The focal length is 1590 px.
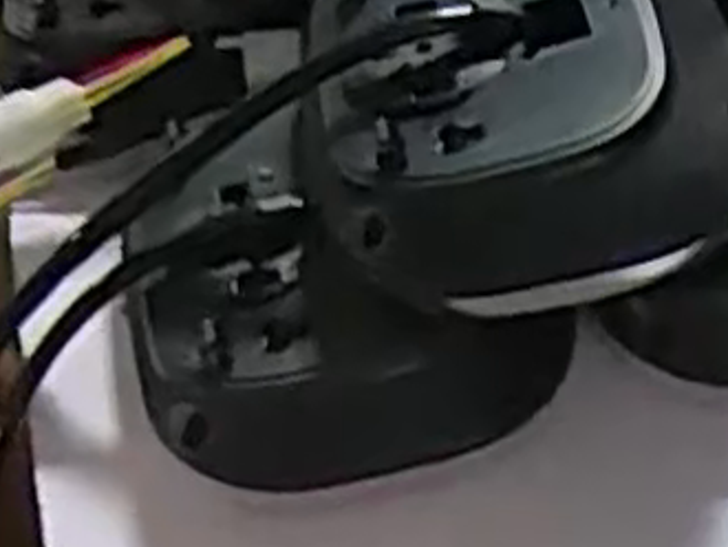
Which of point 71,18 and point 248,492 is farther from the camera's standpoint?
point 71,18

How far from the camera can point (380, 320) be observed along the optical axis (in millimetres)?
397

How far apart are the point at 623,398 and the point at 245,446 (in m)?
0.096

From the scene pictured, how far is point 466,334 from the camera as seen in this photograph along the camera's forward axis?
1.286 ft

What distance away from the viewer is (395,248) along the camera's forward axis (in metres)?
0.389

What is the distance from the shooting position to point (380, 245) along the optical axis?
39.1 cm

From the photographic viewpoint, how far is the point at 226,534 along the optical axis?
405 millimetres

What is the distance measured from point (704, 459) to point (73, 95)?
0.690 feet

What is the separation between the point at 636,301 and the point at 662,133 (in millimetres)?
43

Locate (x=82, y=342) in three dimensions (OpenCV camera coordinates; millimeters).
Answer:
(-76, 19, 441)

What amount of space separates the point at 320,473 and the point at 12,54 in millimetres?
179

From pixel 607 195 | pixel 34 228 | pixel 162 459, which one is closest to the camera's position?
pixel 607 195

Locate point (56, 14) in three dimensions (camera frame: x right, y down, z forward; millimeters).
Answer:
(-97, -82, 513)

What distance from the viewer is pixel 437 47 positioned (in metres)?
0.405

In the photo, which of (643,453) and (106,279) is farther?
(106,279)

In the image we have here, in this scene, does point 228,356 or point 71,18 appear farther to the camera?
point 71,18

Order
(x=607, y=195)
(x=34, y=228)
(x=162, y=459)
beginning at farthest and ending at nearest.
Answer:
(x=34, y=228) → (x=162, y=459) → (x=607, y=195)

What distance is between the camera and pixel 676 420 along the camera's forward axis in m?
0.403

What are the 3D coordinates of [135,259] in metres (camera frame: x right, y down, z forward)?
(-0.061, -0.004, 0.435)

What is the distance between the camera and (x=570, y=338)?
38.9 centimetres

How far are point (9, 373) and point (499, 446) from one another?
5.81 inches

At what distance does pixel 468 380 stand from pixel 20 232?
16.4 cm

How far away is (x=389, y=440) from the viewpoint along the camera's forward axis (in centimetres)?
40.0
